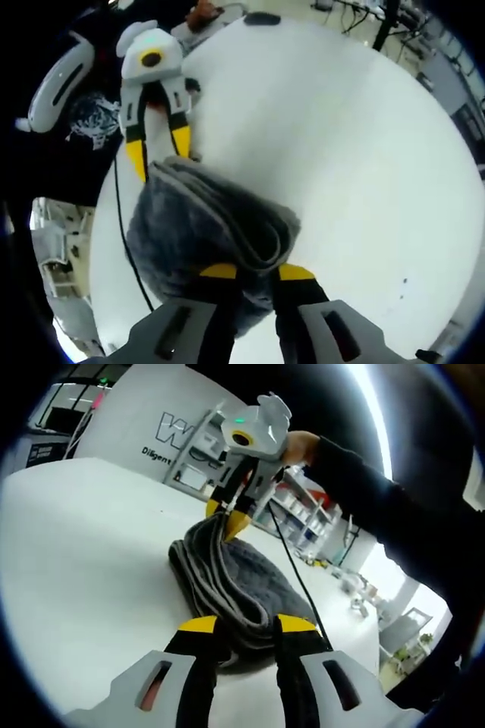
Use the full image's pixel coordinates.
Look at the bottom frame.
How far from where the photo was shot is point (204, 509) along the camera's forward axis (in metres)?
0.793

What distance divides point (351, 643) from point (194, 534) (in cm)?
40.3

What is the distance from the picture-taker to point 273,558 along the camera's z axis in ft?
2.076

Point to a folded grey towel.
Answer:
[242, 584]

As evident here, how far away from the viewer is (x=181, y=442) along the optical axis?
197.7 centimetres

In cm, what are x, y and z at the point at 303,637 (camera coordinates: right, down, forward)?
(3.4, 5.2, 7.7)

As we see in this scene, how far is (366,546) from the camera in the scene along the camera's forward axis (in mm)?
4652

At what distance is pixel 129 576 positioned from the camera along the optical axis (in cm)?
14.2

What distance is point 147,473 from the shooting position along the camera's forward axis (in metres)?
1.959

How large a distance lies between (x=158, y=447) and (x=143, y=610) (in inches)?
102.74

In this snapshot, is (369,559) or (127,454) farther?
(369,559)

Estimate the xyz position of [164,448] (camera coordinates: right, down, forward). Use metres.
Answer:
(-1.223, -1.483, 1.897)

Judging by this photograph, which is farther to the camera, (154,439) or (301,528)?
(301,528)

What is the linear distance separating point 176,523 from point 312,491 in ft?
15.407

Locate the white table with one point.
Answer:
[91, 553]

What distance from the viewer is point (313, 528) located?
391.6cm

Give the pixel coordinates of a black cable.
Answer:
(295,569)

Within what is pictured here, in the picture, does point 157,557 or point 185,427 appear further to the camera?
point 185,427

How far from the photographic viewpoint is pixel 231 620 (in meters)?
0.123

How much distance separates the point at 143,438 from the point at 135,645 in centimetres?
266.6
